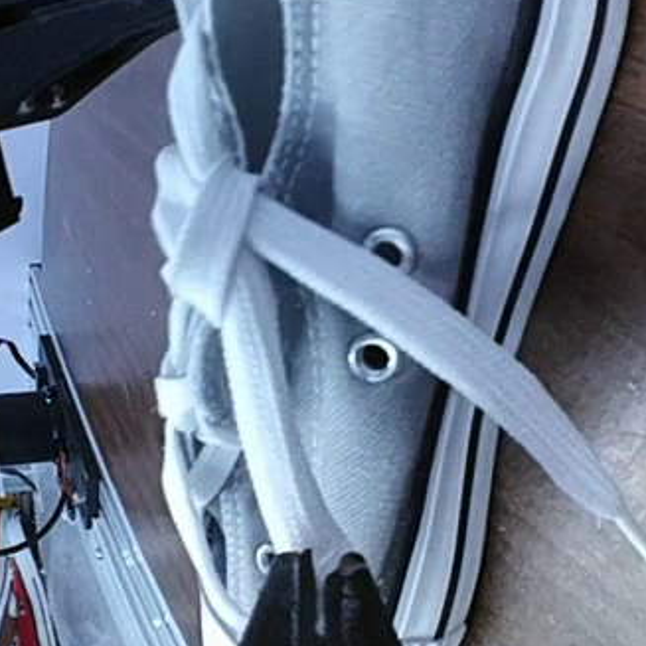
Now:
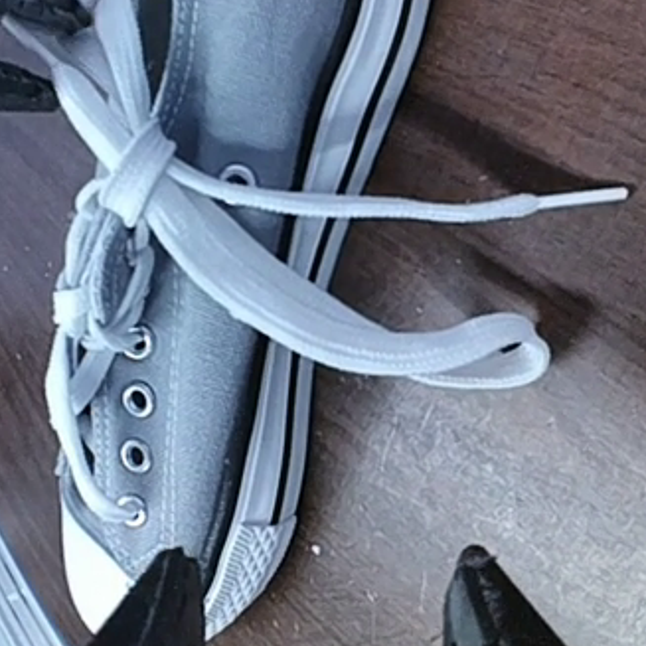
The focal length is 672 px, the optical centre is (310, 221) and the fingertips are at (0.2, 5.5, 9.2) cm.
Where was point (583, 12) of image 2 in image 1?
out of view
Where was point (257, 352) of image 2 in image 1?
[424, 450]
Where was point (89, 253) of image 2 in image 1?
[191, 341]
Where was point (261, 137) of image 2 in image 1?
[418, 189]
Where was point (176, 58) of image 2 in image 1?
[296, 83]
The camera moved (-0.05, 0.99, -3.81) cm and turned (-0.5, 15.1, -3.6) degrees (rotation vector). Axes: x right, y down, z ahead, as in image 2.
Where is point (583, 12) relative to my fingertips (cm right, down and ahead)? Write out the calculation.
Same point in image 1: out of view, so can't triangulate
Estimated depth ≈ 13.0 cm
Right of the camera ≈ 5.8 cm
Down from the camera ≈ -4.4 cm
From the fingertips = (right, down, depth) − fingertips = (5.8, -4.4, 13.0) − (0.2, 5.5, 9.2) = (5.6, -9.9, 3.8) cm
Between the fingers? no
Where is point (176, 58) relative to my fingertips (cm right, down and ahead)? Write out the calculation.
Same point in image 1: (296, 83)
Lens distortion: small
Corrected for the turn = (296, 83) rotated by (0.5, -15.1, 3.6) degrees = (123, 65)
Parallax in x = 123 − 176 = -53 px
Pixels from centre = 123 − 310 = -187 px
Depth = (focal length × move right − pixels from centre × move ahead) / parallax = (672 × (-0.05) − (-187) × (-3.81)) / (-53) = (-33.6 − 712.47) / (-53) = -746.07 / (-53) = 14.1 cm
Right of the camera = (x − centre x) × depth / focal length = (176 − 310) × 14.1 / 672 = -2.8 cm
Down from the camera = (y − centre y) × depth / focal length = (58 − 221) × 14.1 / 672 = -3.4 cm
From the fingertips = (right, down, depth) − fingertips = (-2.8, -3.4, 14.1) − (0.2, 5.5, 9.2) = (-3.0, -8.9, 4.9) cm
Between the fingers? no
